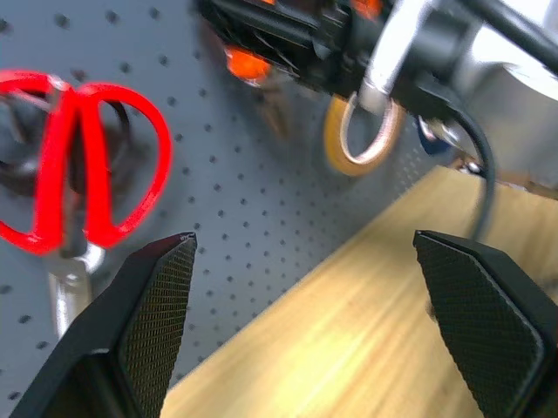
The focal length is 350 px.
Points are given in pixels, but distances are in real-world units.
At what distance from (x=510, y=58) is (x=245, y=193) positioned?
0.194 meters

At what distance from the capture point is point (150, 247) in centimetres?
8.7

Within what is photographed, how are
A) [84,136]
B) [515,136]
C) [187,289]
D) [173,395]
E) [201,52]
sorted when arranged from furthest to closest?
[173,395], [201,52], [515,136], [84,136], [187,289]

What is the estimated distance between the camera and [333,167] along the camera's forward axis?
371 mm

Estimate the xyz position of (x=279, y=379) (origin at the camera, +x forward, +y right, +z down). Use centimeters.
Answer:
(31.5, 0.0, 15.5)

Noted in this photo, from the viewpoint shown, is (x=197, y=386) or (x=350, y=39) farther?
(x=197, y=386)

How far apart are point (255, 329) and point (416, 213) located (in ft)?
1.032

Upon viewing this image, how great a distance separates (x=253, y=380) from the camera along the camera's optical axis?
1.027ft

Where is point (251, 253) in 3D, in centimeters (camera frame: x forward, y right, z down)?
(32.1, -2.6, 4.0)

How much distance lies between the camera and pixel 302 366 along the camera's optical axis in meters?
0.325

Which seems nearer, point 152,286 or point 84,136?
point 152,286

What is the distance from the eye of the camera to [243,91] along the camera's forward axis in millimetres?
242

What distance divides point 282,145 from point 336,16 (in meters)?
0.144

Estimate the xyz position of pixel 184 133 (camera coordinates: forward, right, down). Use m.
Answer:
(0.221, -0.061, -0.050)

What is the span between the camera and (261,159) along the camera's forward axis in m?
0.283

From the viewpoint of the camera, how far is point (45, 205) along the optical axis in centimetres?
14.6

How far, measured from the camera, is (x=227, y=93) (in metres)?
0.234

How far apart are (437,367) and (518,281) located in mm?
306

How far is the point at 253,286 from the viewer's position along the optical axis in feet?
1.127

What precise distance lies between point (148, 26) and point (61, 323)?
0.549 feet

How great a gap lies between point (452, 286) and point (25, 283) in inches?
8.19

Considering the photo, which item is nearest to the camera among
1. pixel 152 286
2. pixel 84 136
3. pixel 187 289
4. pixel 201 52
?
pixel 152 286

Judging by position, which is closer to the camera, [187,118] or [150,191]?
[150,191]
